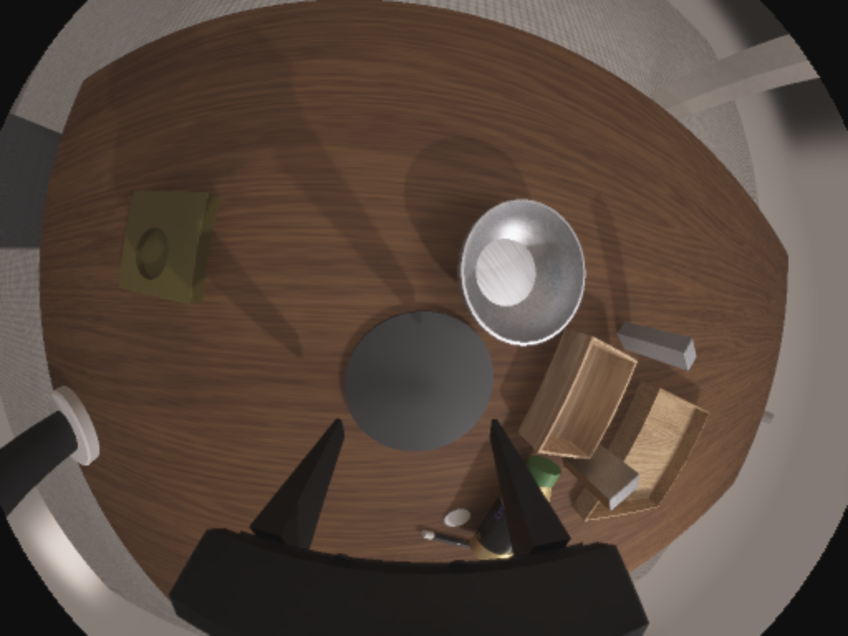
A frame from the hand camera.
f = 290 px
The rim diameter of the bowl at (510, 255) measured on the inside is 3.2 inches.
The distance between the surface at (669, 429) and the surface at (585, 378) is 8.7 inches.
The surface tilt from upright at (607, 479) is 0°.
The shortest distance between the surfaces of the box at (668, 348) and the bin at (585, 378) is 0.6 inches.
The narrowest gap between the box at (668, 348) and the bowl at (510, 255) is 3.4 inches.
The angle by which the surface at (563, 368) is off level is 90°.
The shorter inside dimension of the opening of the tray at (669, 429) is 6.1 inches.
